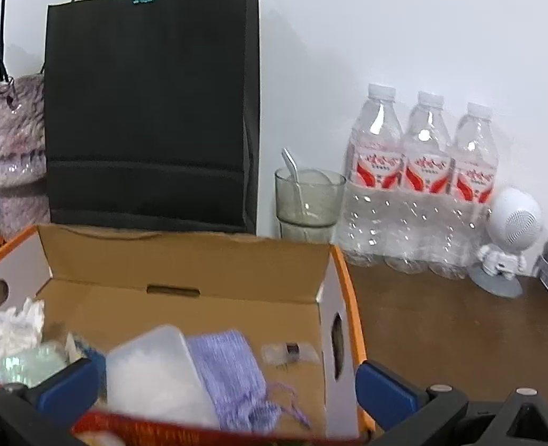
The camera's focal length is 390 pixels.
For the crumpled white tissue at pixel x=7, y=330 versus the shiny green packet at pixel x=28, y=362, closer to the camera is the shiny green packet.
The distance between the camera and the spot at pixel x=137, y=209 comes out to 44 centimeters.
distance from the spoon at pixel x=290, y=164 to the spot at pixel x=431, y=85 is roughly 21 centimeters
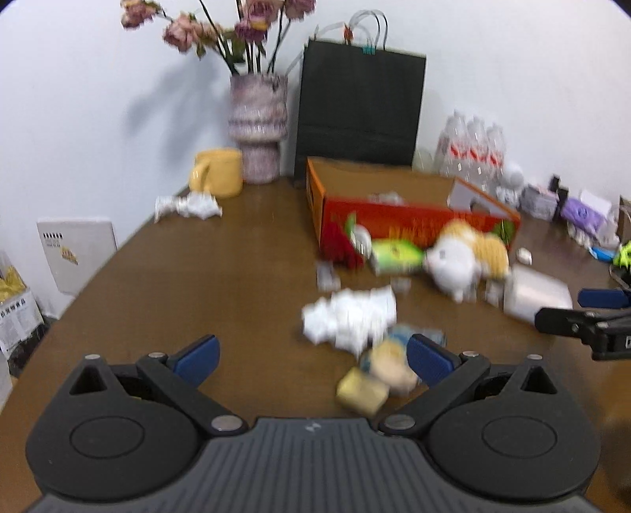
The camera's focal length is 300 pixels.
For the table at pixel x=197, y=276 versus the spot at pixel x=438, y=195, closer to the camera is the table at pixel x=197, y=276.
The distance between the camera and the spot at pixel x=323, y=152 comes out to 58 centimeters.
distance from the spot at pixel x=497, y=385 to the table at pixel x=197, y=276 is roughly 30 centimeters
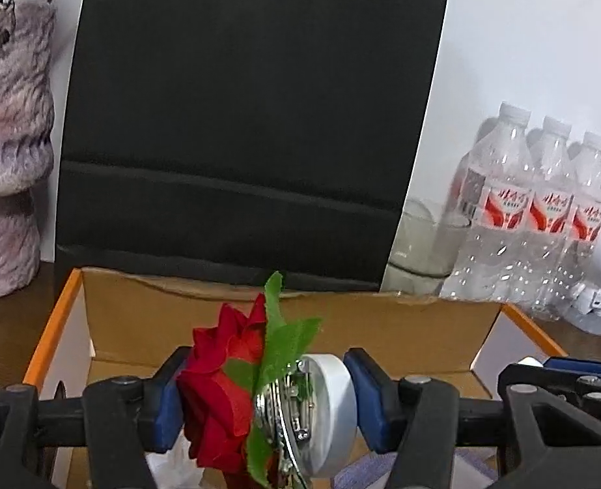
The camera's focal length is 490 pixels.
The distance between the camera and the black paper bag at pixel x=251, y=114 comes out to 32 centimeters.
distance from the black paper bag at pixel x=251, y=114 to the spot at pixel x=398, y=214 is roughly 13 centimeters
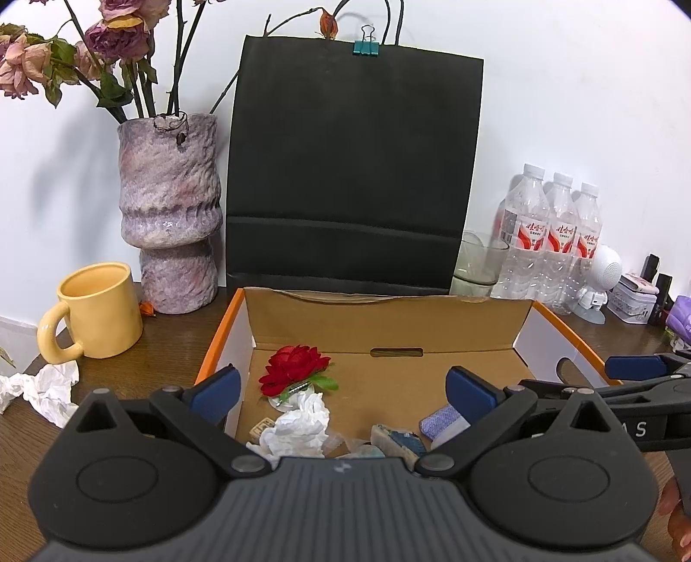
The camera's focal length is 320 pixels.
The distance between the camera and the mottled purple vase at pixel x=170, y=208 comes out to 30 centimeters.
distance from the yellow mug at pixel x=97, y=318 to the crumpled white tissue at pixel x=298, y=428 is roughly 24 centimeters
